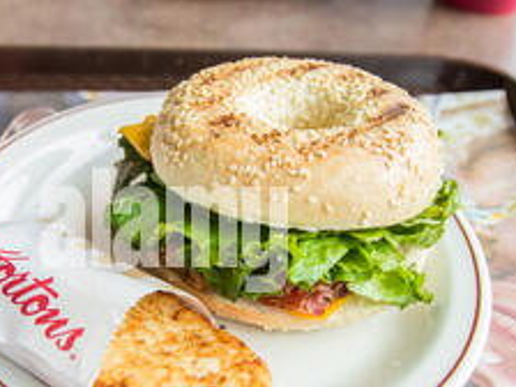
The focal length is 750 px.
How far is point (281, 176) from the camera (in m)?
0.31
